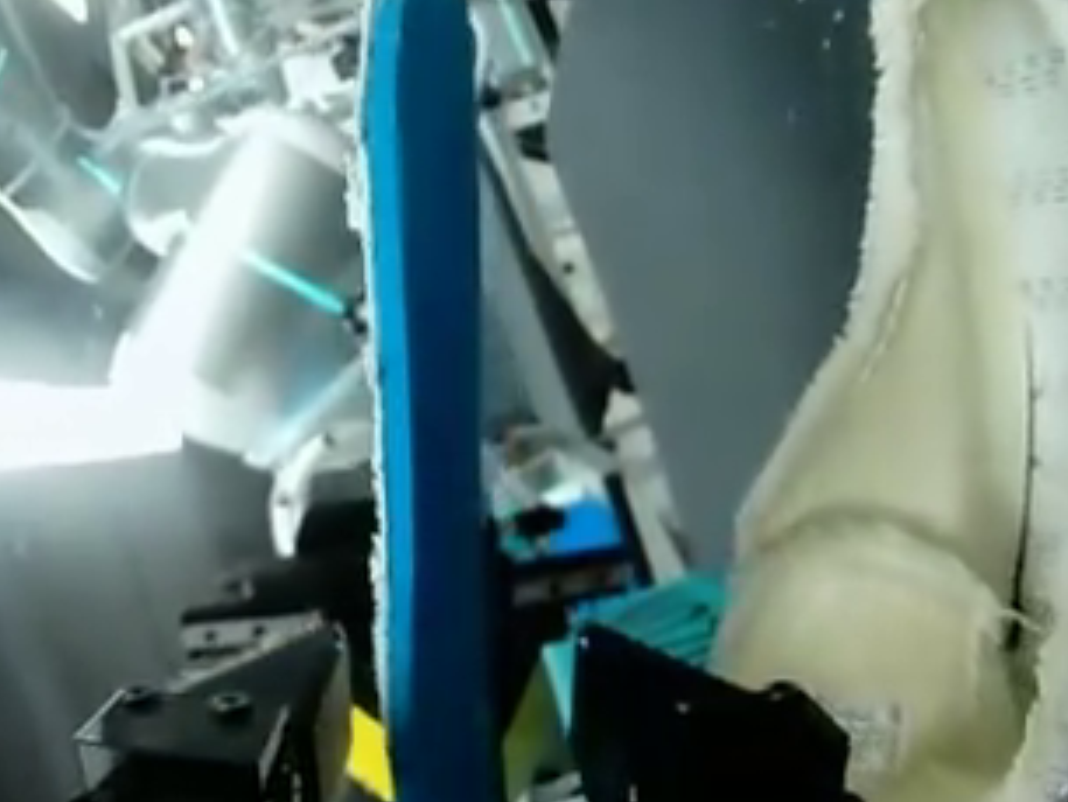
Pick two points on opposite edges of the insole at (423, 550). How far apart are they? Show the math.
Actual size ≈ 1.2 cm
Opposite edges: (377, 553), (489, 547)
Size in the image = √((489 - 377)² + (553 - 547)²) = 112 px
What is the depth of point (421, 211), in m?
0.072
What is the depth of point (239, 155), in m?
0.349
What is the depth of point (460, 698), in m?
0.077
